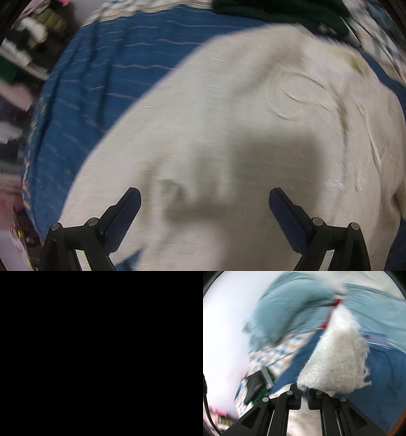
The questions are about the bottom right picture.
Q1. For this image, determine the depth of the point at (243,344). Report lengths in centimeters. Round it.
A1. Close to 77 centimeters.

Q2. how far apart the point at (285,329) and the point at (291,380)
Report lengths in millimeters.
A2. Close to 326 millimeters.

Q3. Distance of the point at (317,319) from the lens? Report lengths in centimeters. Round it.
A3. 44 centimeters from the camera.

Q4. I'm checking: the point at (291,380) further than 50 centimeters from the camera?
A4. No

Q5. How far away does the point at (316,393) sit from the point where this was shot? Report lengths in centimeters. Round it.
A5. The point at (316,393) sits about 8 centimeters away.

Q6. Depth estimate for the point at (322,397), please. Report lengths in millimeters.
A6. The camera is 69 millimeters from the point at (322,397).

